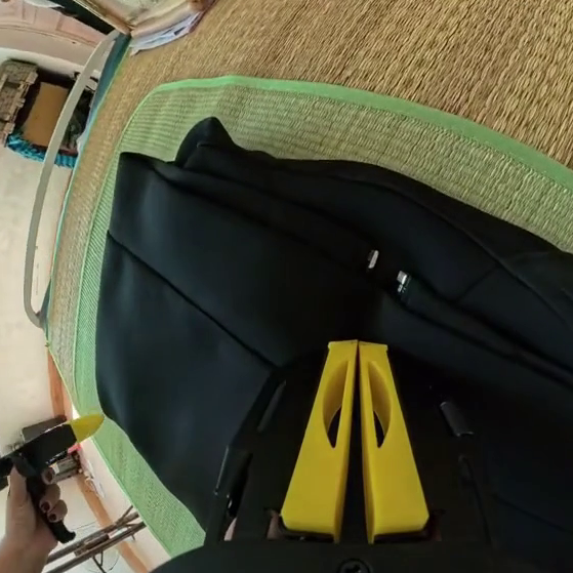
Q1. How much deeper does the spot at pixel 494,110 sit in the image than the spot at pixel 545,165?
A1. Approx. 21 mm

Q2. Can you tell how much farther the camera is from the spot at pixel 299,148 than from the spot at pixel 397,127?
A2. Approx. 45 mm

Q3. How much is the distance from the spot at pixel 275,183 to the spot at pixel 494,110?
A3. Approx. 156 mm

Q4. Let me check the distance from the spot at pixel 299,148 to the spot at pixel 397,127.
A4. Approx. 79 mm

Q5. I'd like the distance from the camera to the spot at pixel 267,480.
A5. Approx. 61 mm

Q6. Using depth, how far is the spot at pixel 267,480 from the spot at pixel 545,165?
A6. Approx. 216 mm

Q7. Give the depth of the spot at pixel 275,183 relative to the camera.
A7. Approx. 184 mm

